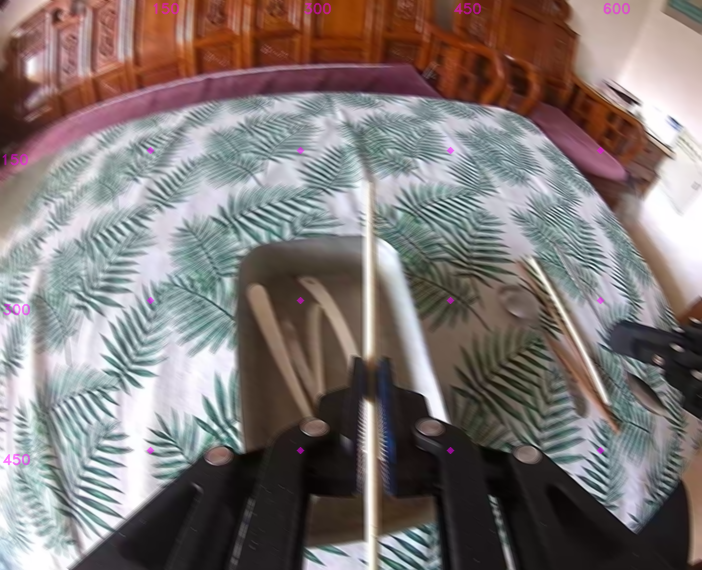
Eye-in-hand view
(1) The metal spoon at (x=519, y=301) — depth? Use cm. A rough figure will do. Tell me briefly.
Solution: That's 29 cm.
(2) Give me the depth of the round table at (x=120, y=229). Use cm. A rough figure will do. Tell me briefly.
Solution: Close to 29 cm.
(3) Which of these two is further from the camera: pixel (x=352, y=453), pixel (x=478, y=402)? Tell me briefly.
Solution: Pixel (x=478, y=402), I'd say.
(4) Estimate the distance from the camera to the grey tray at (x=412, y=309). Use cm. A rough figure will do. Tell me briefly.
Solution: Somewhere near 21 cm.
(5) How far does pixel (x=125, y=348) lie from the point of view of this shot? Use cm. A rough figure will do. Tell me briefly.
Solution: 22 cm or so.
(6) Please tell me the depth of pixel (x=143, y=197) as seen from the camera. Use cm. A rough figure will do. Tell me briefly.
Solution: Maybe 33 cm.
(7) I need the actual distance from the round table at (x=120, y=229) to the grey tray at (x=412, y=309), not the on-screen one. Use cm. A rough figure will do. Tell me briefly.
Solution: roughly 34 cm
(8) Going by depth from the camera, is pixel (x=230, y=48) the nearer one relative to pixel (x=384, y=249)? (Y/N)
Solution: N
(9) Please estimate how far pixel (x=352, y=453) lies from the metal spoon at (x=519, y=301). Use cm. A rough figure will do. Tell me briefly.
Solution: Somewhere around 28 cm.
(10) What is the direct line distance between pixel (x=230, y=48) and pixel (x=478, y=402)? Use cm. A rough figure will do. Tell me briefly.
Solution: My estimate is 127 cm.
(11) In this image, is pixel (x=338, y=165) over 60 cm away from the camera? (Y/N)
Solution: N
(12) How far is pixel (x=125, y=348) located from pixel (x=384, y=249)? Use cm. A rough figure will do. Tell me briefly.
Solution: I get 25 cm.
